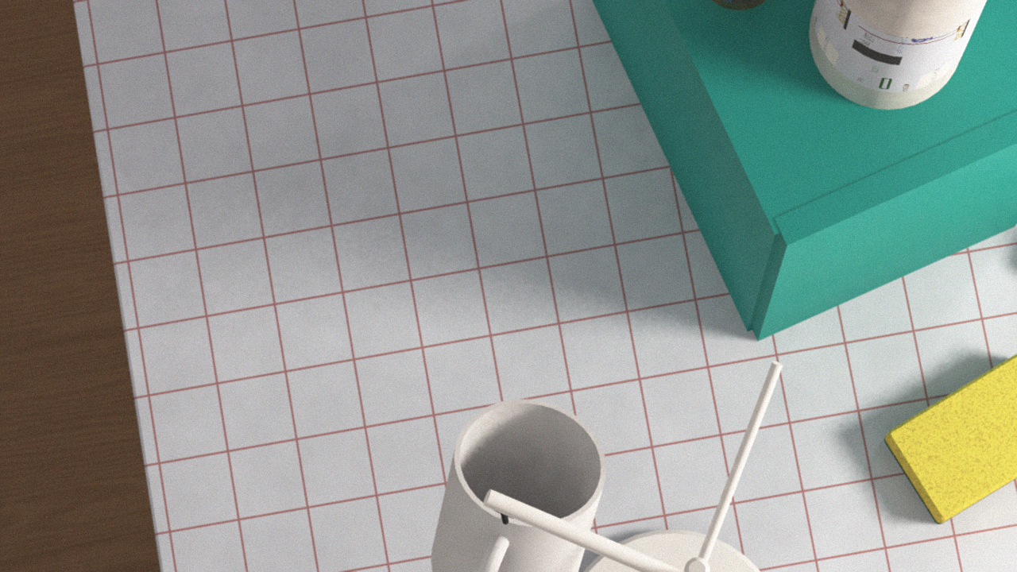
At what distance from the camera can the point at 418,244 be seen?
7.055 ft

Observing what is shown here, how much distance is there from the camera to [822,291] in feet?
6.703

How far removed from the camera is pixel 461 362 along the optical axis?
2.135 metres

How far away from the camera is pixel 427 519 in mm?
2116

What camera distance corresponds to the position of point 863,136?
5.995ft

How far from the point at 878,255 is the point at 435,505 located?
0.342 m

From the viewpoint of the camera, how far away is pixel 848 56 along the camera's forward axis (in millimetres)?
1754

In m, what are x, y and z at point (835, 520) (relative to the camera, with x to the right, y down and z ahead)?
(0.214, 0.153, 2.109)

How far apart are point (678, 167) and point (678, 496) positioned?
216 mm

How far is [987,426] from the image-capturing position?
6.858 ft

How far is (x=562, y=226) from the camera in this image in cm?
215.0

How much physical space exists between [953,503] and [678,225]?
10.21 inches

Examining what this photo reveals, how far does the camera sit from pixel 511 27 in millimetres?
2176

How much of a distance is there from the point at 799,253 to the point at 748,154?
0.237 feet

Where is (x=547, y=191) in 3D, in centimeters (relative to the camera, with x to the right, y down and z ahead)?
(2.6, -6.3, 215.5)

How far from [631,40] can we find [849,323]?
24.4 cm

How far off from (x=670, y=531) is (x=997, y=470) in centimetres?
21.5

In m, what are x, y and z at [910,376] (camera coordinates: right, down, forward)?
(0.265, 0.059, 2.126)

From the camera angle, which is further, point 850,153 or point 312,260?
point 312,260

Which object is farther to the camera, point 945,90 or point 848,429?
point 848,429
